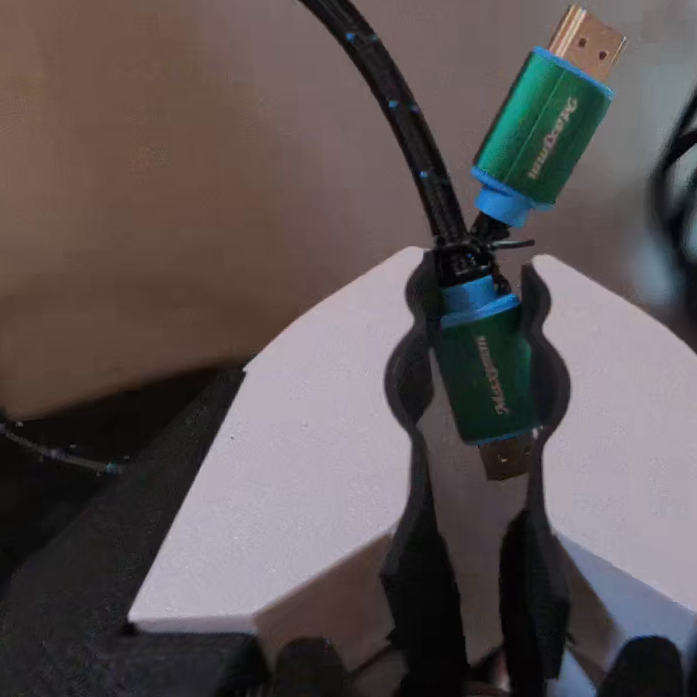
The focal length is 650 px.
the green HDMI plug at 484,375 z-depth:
0.128 meters
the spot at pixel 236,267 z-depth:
0.249 meters
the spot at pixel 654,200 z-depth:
0.353 meters
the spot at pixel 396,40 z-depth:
0.299 meters
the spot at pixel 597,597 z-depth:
0.066 meters
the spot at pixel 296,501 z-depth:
0.079 meters
